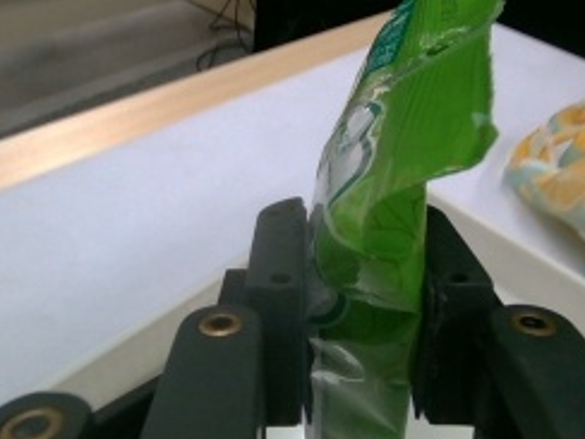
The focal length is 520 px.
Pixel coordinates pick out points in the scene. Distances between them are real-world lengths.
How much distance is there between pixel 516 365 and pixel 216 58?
77.49 inches

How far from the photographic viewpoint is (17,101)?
1.535 meters

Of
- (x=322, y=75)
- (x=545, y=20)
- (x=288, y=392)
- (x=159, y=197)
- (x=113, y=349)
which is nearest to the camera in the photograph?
(x=288, y=392)

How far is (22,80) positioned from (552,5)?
1527mm

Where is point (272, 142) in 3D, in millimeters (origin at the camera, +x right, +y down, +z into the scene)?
(-17, -63, 426)

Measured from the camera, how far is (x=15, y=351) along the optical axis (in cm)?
26.5

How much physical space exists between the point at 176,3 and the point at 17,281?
6.876ft

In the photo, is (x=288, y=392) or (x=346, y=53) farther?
(x=346, y=53)

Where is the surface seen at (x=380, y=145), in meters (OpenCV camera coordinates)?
(0.013, -0.011, 0.078)

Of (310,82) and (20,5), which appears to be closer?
(310,82)

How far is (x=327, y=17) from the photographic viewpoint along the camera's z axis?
1593 millimetres

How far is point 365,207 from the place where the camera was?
78 millimetres

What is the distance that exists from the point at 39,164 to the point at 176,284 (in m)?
0.172

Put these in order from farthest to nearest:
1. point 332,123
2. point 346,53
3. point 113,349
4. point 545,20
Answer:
point 545,20, point 346,53, point 332,123, point 113,349

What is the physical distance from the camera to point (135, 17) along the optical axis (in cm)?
202.9

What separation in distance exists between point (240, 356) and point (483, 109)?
0.048 meters

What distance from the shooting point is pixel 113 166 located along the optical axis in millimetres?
379

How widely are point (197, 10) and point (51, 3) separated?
83.1 cm

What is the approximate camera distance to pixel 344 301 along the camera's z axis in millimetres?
82

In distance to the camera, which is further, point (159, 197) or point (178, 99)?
point (178, 99)

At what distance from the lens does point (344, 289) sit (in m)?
0.082

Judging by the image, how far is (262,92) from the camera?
0.484 meters

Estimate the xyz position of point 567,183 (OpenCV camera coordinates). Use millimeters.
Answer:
(185, -24, 346)
